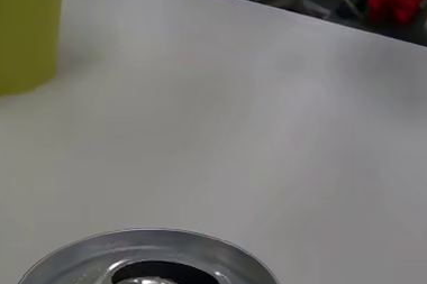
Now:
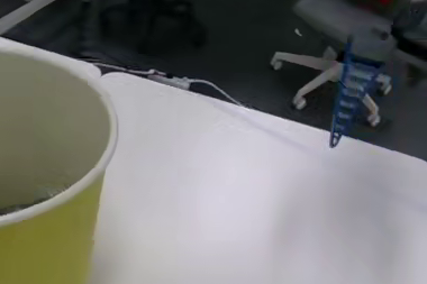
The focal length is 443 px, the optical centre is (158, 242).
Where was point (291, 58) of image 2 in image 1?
hidden
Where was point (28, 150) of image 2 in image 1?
out of view
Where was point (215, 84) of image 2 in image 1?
hidden
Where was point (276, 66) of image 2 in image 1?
hidden
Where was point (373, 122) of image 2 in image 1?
hidden
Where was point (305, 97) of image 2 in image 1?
hidden
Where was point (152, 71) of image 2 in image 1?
hidden
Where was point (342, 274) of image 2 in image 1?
[358, 100]
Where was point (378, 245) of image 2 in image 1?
[400, 91]
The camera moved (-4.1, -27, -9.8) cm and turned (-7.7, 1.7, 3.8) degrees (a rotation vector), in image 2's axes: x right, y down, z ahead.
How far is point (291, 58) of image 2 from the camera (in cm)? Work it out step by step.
Match in image 1: hidden, so can't triangulate
Depth by eye ~ 245.9 cm
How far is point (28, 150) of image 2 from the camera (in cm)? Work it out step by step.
Match in image 1: out of view, so can't triangulate
Depth by eye ~ 42.4 cm
